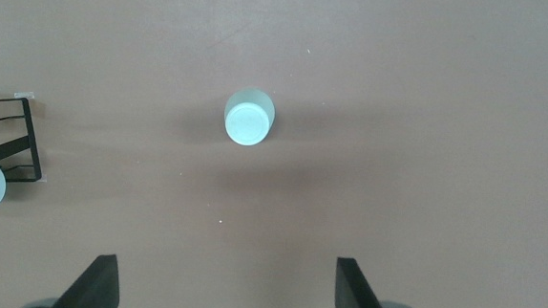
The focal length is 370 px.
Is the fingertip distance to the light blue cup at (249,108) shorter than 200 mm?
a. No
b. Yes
a.
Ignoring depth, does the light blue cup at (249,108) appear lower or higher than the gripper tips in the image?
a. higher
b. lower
a.
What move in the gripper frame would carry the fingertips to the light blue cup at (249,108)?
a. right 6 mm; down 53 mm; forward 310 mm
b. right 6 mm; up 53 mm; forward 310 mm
b.
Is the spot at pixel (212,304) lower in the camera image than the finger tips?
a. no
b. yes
b.
